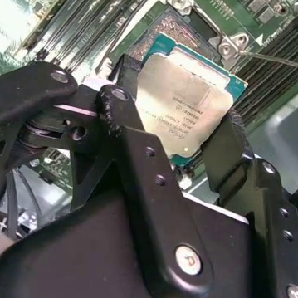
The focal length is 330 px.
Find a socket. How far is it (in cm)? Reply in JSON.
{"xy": [176, 23], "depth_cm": 22.3}
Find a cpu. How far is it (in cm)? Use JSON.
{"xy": [188, 107], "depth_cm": 14.7}
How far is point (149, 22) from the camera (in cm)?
22.4
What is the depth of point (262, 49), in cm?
23.5
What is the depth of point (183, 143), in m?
0.156
